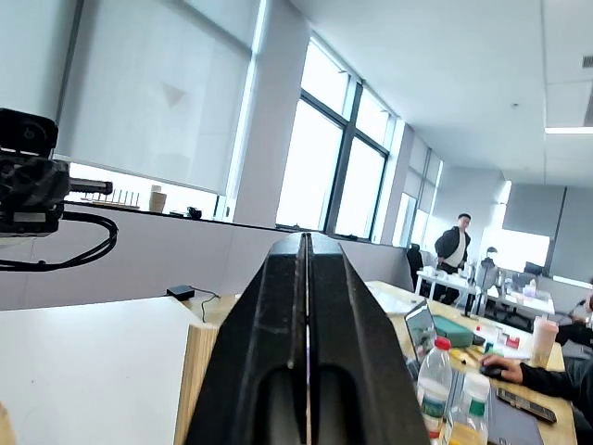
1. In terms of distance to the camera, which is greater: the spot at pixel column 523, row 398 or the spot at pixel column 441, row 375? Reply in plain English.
The spot at pixel column 523, row 398 lies farther out.
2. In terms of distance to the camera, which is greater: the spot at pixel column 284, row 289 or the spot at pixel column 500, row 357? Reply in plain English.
The spot at pixel column 500, row 357 lies farther out.
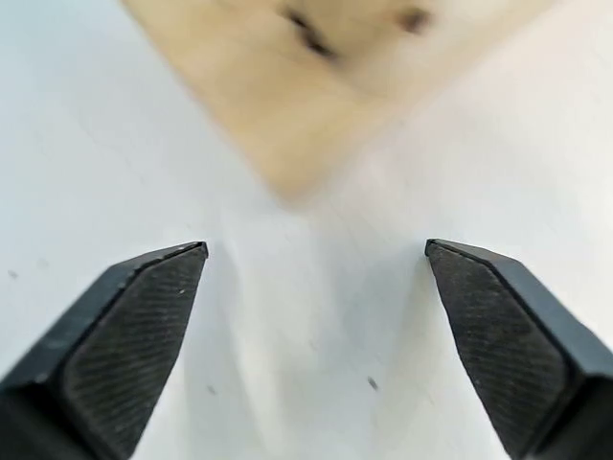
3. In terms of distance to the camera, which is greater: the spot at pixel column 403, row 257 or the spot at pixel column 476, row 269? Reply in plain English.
The spot at pixel column 403, row 257 lies farther out.
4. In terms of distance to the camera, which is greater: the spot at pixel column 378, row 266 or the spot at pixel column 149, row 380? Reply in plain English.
The spot at pixel column 378, row 266 lies farther out.
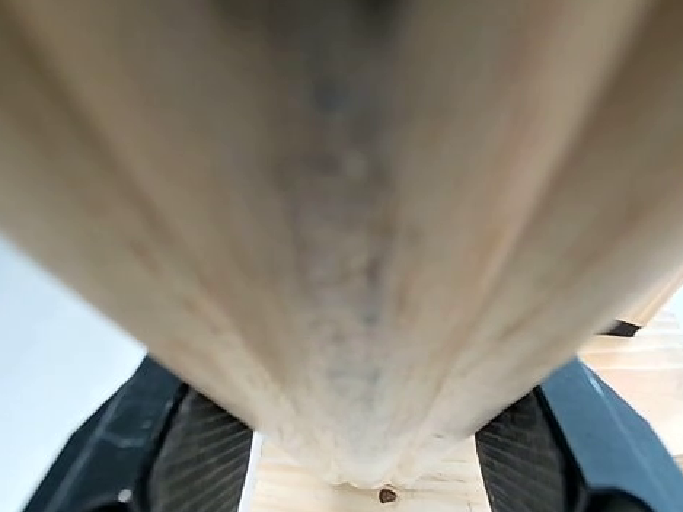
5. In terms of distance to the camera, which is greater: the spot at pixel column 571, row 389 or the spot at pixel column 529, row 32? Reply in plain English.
The spot at pixel column 571, row 389 lies farther out.
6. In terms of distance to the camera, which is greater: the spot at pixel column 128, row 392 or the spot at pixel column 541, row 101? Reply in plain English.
The spot at pixel column 128, row 392 lies farther out.
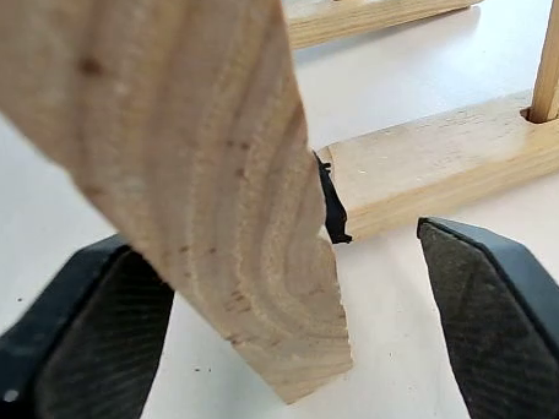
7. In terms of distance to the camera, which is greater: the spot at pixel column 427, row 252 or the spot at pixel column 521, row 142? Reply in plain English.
The spot at pixel column 521, row 142 lies farther out.
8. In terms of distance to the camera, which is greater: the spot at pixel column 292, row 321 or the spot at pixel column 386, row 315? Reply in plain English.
The spot at pixel column 386, row 315 lies farther out.
